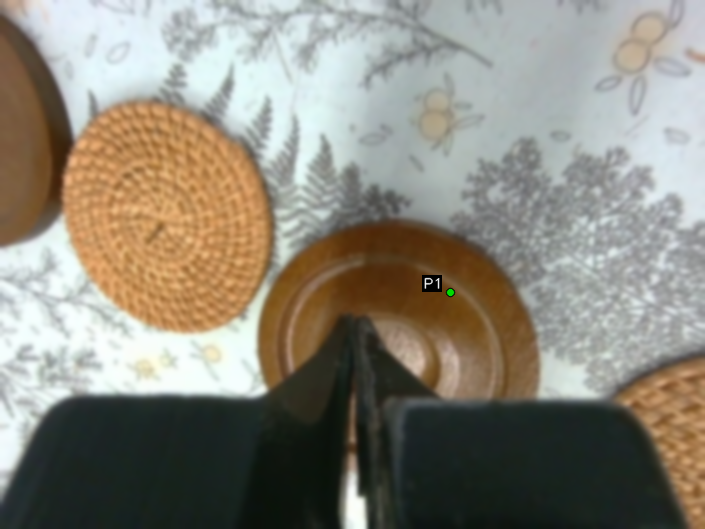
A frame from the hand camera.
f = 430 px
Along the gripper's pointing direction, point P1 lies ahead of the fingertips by 1 cm.
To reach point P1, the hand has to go right.
